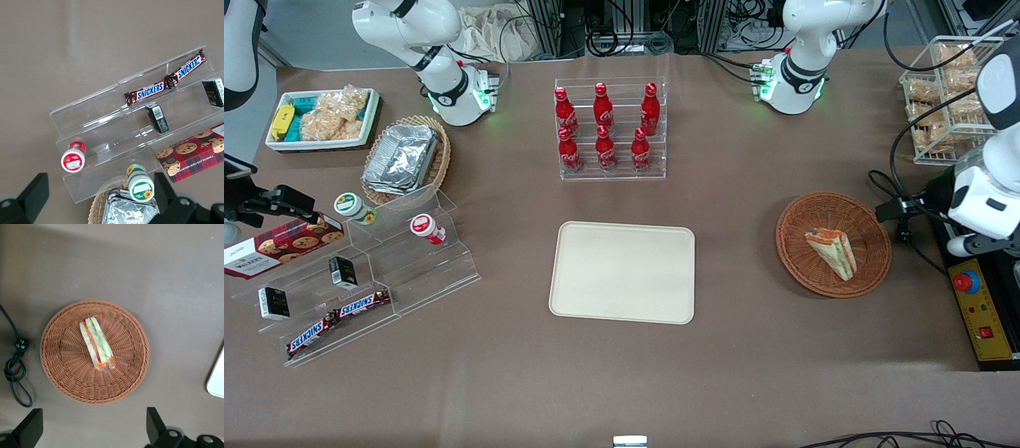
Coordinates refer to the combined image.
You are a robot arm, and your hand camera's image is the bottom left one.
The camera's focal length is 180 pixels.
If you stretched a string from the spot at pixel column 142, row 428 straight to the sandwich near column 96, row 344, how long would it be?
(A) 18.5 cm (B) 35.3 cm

B

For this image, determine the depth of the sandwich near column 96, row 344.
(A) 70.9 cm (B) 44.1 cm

B

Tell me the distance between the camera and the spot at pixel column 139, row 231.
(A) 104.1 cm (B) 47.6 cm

B

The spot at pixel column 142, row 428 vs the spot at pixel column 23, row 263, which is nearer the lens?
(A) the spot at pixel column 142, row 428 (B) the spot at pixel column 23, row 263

B

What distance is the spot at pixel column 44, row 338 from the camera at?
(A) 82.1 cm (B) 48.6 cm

B

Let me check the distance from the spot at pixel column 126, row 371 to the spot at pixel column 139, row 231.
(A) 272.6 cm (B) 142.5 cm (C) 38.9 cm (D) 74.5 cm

C

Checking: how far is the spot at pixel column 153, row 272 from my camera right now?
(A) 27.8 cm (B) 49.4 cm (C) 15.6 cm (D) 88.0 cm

B

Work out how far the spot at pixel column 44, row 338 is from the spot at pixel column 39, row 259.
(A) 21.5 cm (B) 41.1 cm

A

